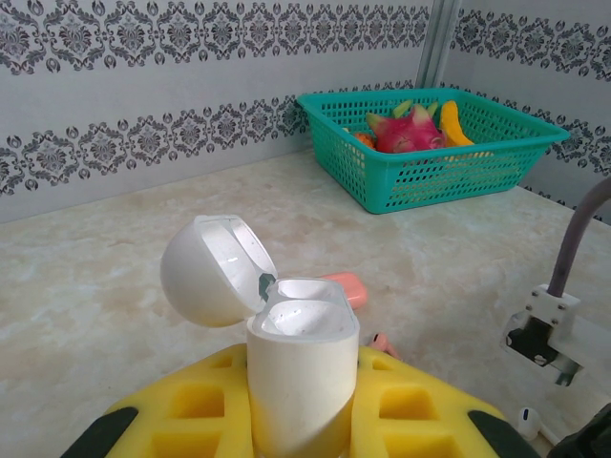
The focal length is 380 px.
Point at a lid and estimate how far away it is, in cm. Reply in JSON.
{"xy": [215, 270], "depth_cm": 7.8}
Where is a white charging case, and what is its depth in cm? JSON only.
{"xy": [301, 368], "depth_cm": 6.2}
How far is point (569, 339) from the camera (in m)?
0.198
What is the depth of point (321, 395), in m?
0.064
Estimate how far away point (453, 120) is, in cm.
64.4
